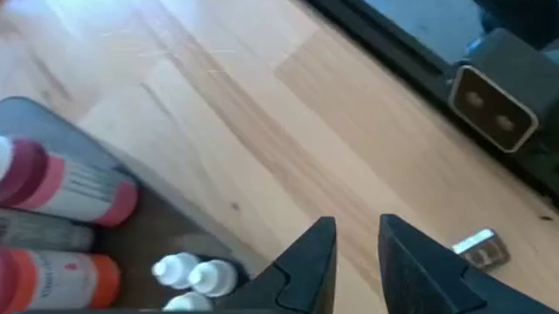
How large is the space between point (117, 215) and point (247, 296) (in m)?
0.21

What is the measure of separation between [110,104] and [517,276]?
11.49 inches

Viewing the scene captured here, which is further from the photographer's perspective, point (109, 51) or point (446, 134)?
point (109, 51)

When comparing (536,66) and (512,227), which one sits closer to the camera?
(536,66)

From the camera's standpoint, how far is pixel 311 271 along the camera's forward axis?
72 mm

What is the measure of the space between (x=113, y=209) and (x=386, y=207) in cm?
16.2

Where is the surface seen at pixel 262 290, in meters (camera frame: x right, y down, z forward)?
(-0.003, 0.022, 0.065)

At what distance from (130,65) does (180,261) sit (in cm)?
17.9

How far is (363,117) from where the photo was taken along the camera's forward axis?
22.9 centimetres

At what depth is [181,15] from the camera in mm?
303

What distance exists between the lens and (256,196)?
0.785 ft

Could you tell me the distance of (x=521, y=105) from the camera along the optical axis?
142 millimetres

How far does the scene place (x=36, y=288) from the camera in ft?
0.65

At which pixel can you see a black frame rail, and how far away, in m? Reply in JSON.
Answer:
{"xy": [419, 60], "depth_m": 0.220}

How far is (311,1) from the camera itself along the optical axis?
26.1 centimetres

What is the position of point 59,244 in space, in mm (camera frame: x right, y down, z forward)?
(-124, 50, 236)

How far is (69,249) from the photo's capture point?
24.2 cm

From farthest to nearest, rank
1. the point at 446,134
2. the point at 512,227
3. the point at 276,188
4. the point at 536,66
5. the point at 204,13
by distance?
the point at 204,13
the point at 276,188
the point at 446,134
the point at 512,227
the point at 536,66
